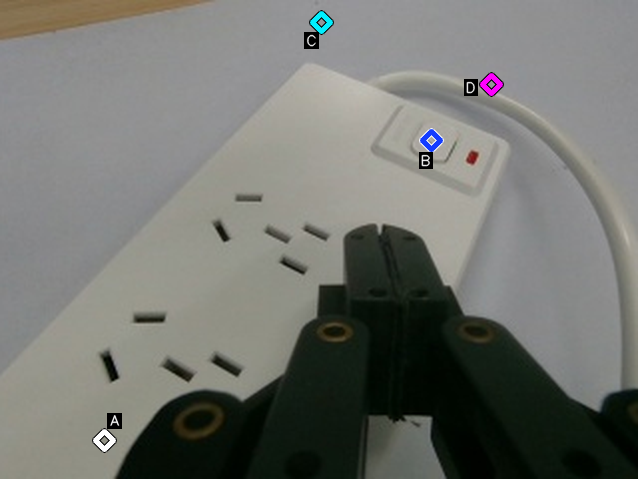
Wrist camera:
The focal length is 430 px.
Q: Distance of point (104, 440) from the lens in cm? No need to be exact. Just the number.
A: 9
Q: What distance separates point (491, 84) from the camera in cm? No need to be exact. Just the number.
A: 21
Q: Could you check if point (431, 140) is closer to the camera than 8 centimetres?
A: no
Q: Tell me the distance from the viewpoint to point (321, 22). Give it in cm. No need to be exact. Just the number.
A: 23
